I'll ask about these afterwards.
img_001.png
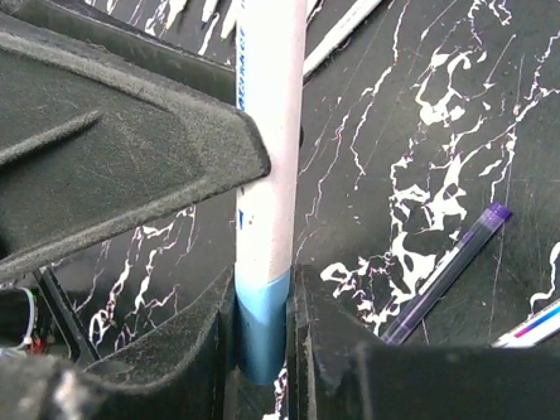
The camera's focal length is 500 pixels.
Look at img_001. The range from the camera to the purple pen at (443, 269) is 9.4 in.
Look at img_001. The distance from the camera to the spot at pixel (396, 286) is 10.4 in.
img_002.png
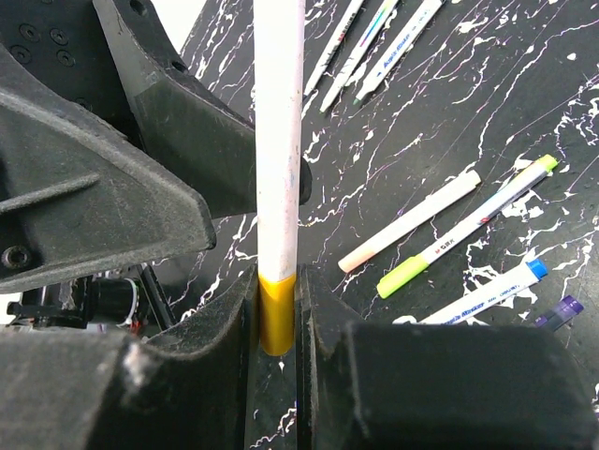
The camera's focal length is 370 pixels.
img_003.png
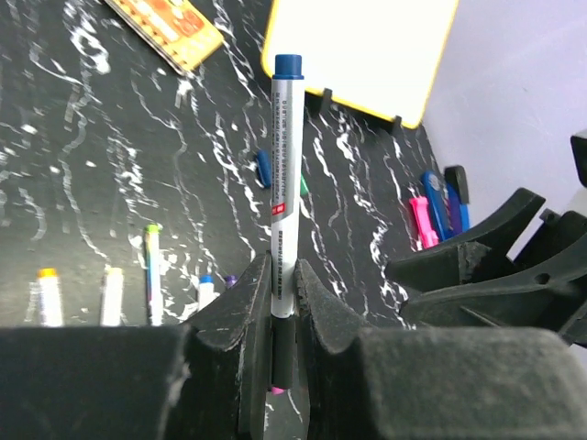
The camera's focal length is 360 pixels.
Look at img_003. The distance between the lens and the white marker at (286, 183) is 5.0 in.
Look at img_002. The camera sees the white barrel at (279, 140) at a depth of 3.9 in.
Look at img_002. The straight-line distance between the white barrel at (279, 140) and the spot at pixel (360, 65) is 11.2 in.
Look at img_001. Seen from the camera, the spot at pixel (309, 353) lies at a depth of 3.1 in.
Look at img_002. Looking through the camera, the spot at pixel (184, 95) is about 5.3 in away.
